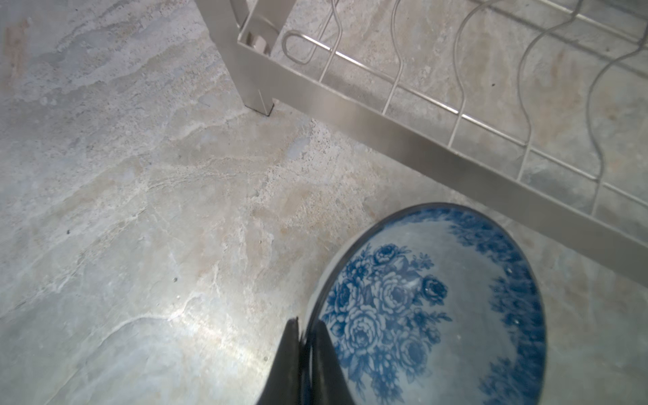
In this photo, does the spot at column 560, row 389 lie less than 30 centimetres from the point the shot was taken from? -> Yep.
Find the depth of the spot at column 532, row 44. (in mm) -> Close to 168 millimetres.
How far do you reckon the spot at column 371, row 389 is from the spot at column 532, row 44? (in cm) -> It's about 24.4 centimetres.
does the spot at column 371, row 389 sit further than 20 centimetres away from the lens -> Nope.
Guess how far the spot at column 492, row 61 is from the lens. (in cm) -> That's 16.9 centimetres.
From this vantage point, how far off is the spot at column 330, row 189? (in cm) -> Close to 15.9 centimetres.
